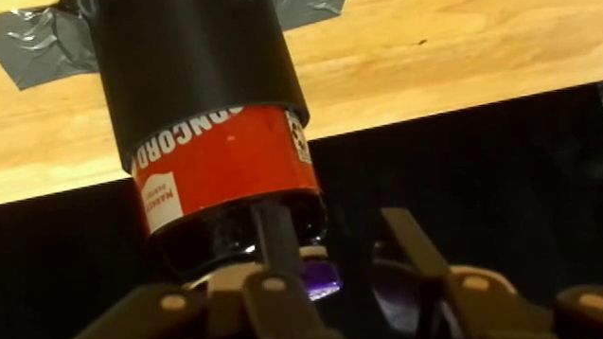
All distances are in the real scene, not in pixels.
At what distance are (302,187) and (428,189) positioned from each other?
2.001 feet

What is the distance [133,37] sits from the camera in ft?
0.83

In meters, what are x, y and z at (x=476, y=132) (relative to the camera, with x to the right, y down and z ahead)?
(0.212, -0.046, 0.889)

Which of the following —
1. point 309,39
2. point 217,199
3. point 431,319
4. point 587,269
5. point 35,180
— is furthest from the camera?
point 587,269

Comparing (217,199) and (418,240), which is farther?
(217,199)

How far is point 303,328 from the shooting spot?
109 millimetres

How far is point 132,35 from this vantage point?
254mm

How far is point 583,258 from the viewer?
883mm

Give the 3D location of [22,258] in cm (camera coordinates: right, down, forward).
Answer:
(-28.7, 9.1, 68.5)

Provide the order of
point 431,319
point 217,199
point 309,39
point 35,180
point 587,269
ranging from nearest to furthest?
point 431,319 → point 217,199 → point 309,39 → point 35,180 → point 587,269

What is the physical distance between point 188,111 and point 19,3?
8.4 cm

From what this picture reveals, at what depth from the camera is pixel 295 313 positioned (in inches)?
4.58

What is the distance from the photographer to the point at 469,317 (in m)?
0.12

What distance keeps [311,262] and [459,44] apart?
9.62 inches

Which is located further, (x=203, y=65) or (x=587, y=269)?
(x=587, y=269)

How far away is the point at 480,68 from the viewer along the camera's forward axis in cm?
50.9

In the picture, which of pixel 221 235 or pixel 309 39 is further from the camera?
pixel 309 39

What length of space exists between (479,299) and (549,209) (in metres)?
0.81

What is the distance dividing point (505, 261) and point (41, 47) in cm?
67.3

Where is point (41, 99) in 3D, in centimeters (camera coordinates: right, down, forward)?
(-13.4, -3.6, 34.4)

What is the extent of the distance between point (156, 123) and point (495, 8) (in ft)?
0.80

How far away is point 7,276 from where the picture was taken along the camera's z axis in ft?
2.22

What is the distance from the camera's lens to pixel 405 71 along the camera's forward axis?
469mm
